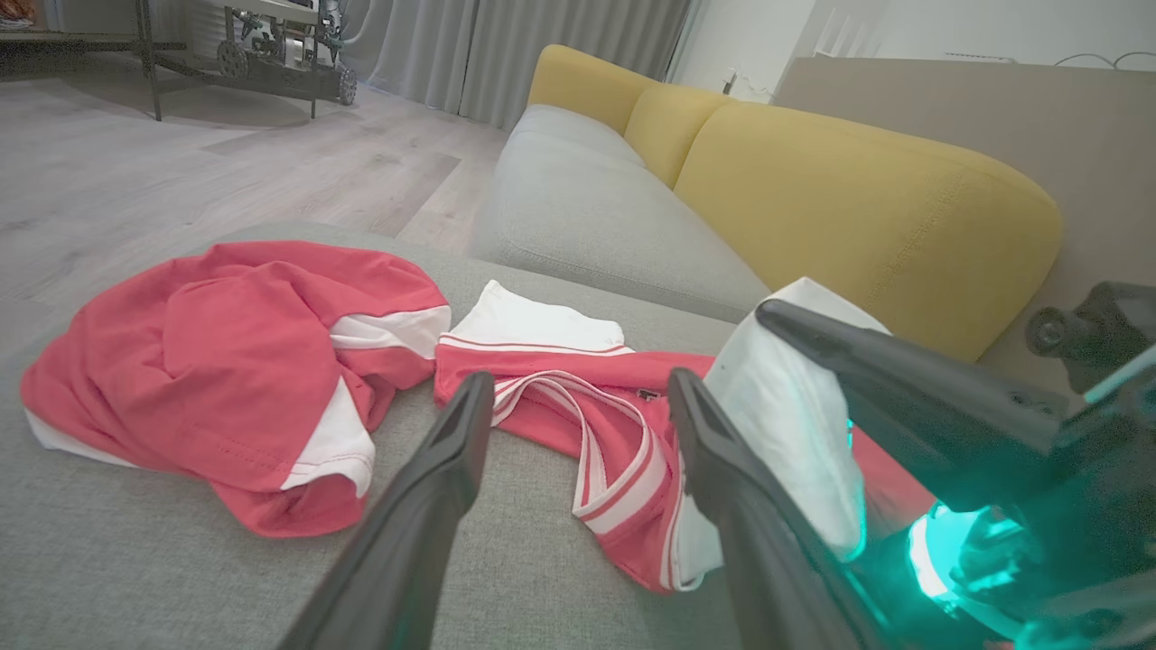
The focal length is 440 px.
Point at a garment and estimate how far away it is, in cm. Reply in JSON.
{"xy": [219, 376], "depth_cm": 19.0}
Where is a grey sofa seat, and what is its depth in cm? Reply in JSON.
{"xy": [134, 570], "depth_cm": 16.3}
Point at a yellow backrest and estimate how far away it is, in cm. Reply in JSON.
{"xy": [869, 208], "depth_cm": 70.7}
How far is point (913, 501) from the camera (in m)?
0.301
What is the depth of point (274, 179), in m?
1.334
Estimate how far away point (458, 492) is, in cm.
7.9
